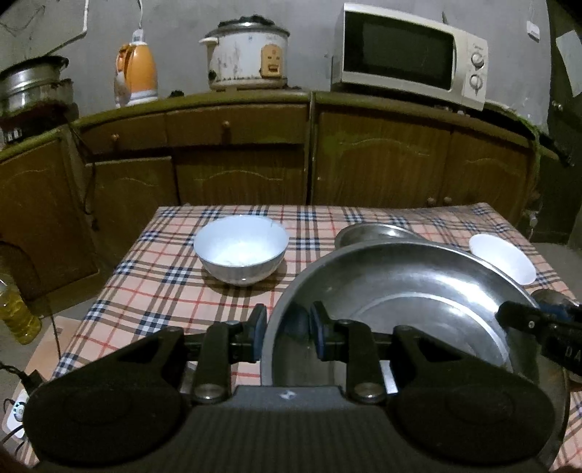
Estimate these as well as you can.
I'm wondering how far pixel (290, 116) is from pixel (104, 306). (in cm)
Estimated: 56.6 centimeters.
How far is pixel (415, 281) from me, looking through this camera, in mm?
206 millimeters, roughly.
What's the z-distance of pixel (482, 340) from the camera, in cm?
I'd say 16.6 centimeters.
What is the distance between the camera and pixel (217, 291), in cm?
The depth is 37.4 centimeters.
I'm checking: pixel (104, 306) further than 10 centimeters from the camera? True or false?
true
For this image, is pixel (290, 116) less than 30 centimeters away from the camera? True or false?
false
